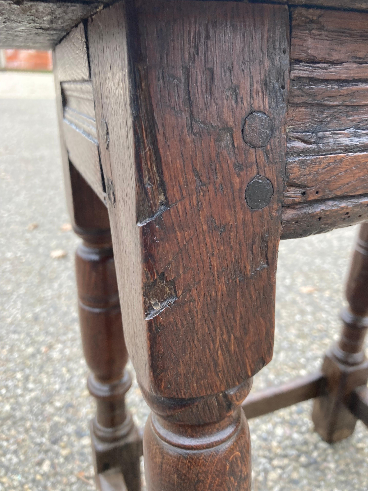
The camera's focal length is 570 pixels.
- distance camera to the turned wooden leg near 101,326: 476 mm
